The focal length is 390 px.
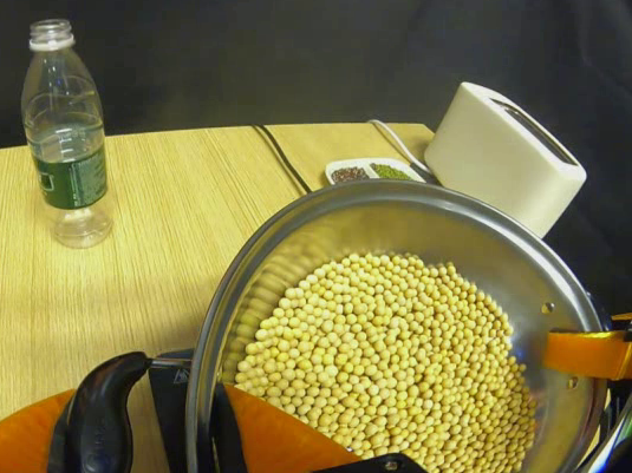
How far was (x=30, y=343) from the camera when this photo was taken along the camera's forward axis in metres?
0.205

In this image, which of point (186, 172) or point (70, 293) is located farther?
point (186, 172)

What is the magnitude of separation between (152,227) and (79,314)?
0.403 feet

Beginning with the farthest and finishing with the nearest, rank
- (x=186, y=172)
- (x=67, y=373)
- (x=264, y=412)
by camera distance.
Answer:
(x=186, y=172) → (x=67, y=373) → (x=264, y=412)

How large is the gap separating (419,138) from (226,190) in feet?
1.435

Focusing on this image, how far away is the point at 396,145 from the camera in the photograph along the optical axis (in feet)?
2.044

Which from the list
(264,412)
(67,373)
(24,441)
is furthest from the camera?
(67,373)

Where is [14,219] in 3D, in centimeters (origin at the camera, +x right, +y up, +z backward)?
(-28.0, 1.5, -27.3)

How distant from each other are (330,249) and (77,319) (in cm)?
19.4

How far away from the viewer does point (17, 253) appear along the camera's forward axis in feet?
0.825

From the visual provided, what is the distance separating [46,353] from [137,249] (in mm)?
135

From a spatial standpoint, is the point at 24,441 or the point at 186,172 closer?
the point at 24,441

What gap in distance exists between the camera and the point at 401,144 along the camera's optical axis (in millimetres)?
622

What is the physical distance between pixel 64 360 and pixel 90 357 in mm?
19

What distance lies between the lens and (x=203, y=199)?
14.86 inches

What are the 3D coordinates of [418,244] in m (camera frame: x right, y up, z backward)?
(0.073, -0.007, -0.259)

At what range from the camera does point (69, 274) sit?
0.261 meters

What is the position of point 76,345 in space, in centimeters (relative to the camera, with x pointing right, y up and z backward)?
(-16.4, -9.5, -22.2)

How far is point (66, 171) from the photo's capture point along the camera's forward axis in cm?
21.8

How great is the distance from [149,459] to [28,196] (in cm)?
31.4

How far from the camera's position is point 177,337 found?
0.865 feet

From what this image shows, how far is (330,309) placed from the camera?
21.5cm

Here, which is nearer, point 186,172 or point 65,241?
point 65,241
